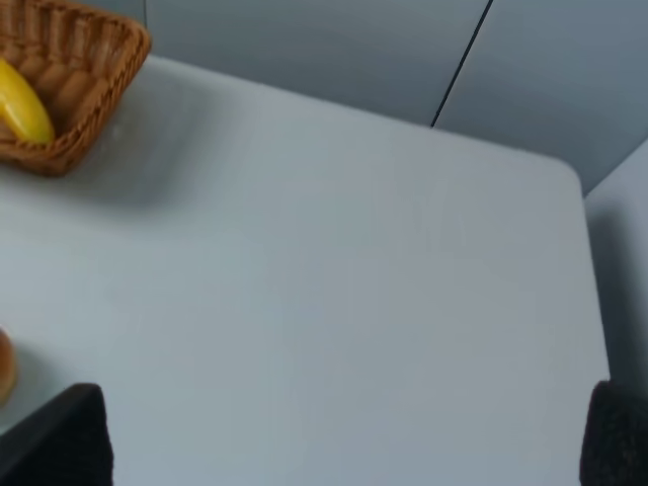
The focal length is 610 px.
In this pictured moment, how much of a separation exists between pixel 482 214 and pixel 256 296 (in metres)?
0.265

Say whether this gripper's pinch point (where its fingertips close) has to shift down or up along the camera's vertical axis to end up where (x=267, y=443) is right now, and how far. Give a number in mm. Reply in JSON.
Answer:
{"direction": "down", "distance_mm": 118}

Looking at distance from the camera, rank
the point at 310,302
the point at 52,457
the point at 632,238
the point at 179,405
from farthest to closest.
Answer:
the point at 632,238
the point at 310,302
the point at 179,405
the point at 52,457

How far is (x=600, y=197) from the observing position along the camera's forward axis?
2.636ft

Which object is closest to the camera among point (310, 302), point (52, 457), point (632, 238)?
point (52, 457)

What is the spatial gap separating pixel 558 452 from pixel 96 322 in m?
0.384

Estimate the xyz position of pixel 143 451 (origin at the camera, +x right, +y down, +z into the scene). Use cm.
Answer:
(-12.8, 14.5, 43.7)

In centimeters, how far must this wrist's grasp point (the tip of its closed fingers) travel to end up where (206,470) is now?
35.5

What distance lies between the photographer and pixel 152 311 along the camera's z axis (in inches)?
19.69

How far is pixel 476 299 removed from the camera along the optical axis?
1.903 ft

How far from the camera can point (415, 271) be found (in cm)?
58.3

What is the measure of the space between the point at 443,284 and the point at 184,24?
45.2cm

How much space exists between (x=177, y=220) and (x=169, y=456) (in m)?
0.211

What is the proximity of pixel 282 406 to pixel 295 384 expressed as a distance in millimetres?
21

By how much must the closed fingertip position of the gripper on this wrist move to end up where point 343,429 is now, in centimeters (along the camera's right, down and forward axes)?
(1.1, 11.3, 35.7)

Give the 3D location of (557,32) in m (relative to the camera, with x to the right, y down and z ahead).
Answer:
(0.254, -0.232, 0.684)

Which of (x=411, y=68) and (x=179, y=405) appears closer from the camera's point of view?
(x=179, y=405)

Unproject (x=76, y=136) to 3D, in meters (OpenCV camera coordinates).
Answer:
(-0.206, -0.089, 0.514)

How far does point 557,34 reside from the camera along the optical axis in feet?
2.248

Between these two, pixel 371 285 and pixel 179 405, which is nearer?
pixel 179 405

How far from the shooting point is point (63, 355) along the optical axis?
46.4cm

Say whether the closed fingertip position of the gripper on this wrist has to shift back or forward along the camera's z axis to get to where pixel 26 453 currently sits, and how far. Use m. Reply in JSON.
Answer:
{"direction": "back", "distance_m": 0.025}

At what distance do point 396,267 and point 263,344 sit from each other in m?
0.153

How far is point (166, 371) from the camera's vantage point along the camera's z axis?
0.474 m

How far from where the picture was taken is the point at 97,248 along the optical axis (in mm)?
525

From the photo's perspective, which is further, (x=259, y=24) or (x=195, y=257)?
(x=259, y=24)

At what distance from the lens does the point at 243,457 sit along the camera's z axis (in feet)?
1.473
